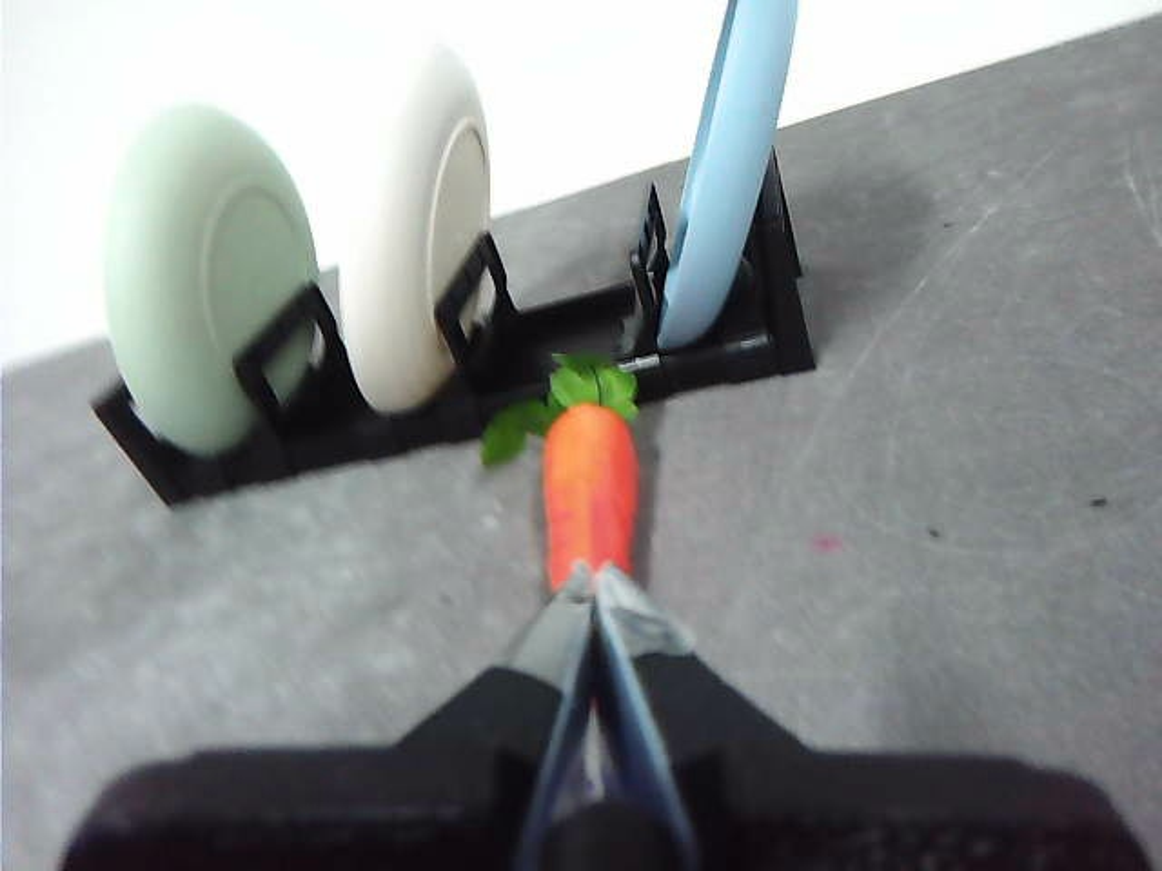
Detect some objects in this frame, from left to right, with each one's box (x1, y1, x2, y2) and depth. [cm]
1. black dish rack: [94, 154, 815, 504]; 50.4 cm
2. light green plate: [105, 105, 318, 455]; 42.0 cm
3. white plate: [340, 47, 490, 412]; 37.4 cm
4. orange toy carrot: [481, 356, 639, 592]; 33.1 cm
5. light blue plate: [659, 0, 797, 350]; 31.1 cm

